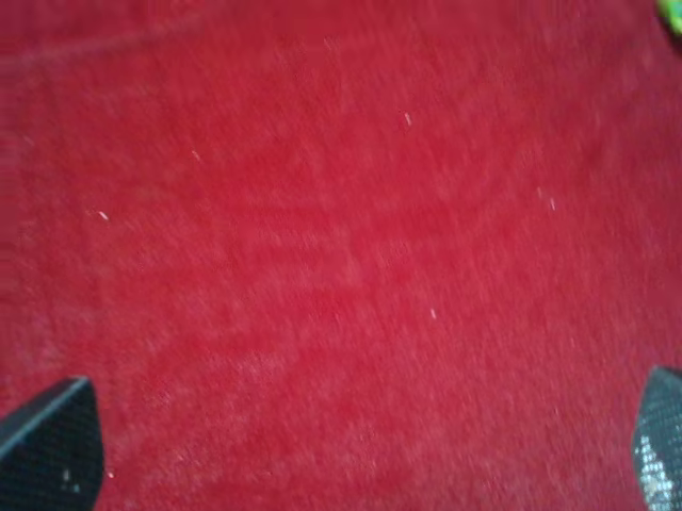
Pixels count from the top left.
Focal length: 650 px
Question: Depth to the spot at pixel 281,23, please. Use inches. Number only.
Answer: 16.1

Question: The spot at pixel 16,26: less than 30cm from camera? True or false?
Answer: False

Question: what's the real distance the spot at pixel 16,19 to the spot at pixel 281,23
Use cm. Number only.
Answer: 16.4

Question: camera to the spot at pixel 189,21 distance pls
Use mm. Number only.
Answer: 408

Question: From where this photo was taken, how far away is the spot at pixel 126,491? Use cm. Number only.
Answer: 33.2

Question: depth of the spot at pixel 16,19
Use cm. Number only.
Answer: 40.4

